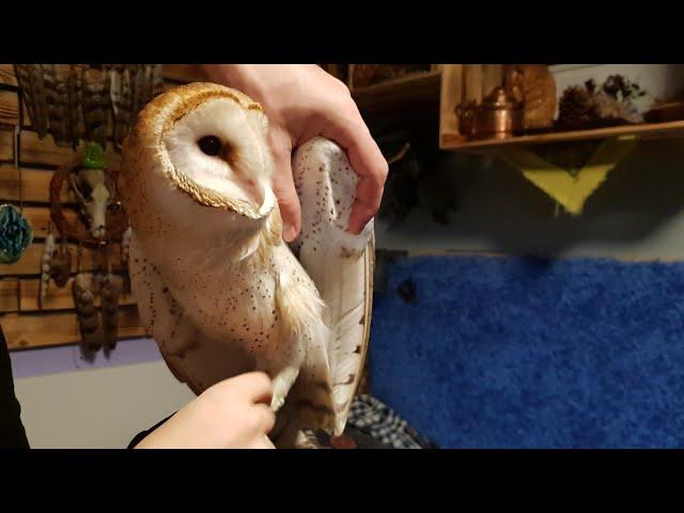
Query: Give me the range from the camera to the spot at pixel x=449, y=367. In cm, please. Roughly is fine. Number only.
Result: 150
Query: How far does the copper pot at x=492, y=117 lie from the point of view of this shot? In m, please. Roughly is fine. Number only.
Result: 1.23
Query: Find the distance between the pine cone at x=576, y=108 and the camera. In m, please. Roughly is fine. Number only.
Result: 1.14
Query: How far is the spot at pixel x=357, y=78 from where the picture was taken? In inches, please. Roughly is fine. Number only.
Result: 57
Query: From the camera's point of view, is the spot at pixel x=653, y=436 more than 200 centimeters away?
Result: nope
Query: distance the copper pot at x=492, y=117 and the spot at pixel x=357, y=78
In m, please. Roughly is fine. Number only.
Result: 0.32
